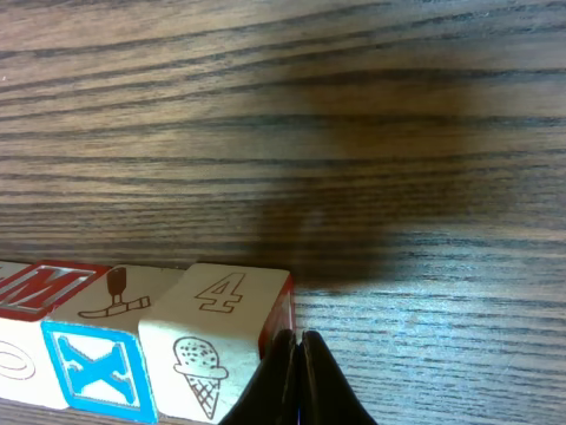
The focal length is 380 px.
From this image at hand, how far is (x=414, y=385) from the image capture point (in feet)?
0.367

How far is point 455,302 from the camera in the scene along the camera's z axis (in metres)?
0.099

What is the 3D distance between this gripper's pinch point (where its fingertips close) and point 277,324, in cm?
0.8

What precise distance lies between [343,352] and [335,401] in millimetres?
57

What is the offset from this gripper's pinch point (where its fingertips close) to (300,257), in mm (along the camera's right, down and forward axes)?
(1, -22, 12)

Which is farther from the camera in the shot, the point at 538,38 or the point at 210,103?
the point at 210,103

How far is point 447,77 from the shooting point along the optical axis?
81 millimetres

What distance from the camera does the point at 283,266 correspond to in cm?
10.9

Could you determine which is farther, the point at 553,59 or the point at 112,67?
the point at 112,67

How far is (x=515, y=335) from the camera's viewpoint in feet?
0.321

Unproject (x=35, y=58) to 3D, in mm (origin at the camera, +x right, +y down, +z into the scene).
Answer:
(-68, -42, 107)

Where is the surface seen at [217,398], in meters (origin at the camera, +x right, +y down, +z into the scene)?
(-0.016, 0.045, 0.093)

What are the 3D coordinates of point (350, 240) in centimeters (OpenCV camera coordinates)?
(1.8, 0.7, 10.1)

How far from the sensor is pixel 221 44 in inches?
3.60

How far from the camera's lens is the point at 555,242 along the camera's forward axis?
3.41 inches

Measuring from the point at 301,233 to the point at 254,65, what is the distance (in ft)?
0.145

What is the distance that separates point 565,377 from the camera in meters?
0.098

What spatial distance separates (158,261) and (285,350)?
5.8 centimetres

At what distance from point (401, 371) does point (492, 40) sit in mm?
90

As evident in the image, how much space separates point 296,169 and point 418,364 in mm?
66

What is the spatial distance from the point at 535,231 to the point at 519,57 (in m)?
0.040

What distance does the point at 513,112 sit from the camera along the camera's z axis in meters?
0.080

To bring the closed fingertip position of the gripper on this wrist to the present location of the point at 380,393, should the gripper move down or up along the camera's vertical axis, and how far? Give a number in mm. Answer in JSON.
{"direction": "down", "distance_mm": 21}

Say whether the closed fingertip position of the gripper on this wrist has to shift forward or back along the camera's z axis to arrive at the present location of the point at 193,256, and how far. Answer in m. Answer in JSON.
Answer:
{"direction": "forward", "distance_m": 0.021}
